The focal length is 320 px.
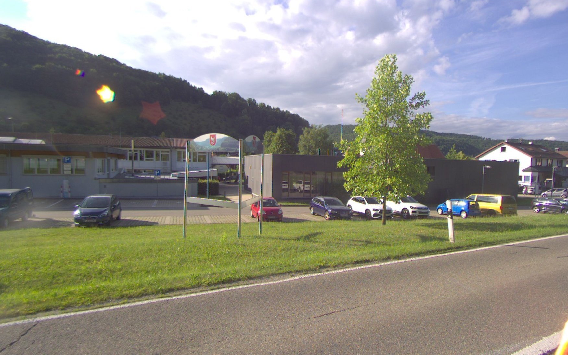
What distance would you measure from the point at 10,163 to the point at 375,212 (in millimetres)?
31699

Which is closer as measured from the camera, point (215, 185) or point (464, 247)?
point (464, 247)

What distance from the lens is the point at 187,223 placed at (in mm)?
17602

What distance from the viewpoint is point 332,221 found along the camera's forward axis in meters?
17.4

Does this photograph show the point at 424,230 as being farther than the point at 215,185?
No

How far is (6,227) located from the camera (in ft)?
50.4

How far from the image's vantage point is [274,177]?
112 feet

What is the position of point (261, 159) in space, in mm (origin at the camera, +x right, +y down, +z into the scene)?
(-899, -678, 12683)

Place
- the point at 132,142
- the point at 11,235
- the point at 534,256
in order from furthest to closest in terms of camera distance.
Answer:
the point at 132,142 → the point at 11,235 → the point at 534,256

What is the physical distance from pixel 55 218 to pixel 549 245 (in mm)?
22928

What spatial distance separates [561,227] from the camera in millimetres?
11001

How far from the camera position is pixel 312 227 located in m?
12.9

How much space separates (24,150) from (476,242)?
3554 cm

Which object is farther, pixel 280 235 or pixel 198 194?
pixel 198 194

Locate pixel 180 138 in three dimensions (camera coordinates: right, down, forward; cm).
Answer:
(-1771, -636, 5489)

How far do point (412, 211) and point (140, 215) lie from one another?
1934cm

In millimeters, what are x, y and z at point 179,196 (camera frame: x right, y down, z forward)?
(-10484, 1860, 32299)

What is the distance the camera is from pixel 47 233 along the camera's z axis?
549 inches

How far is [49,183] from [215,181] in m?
17.8

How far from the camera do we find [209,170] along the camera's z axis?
4500cm

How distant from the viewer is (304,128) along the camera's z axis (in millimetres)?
79342

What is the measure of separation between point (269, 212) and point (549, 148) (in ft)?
266

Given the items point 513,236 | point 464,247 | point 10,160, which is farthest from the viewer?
point 10,160
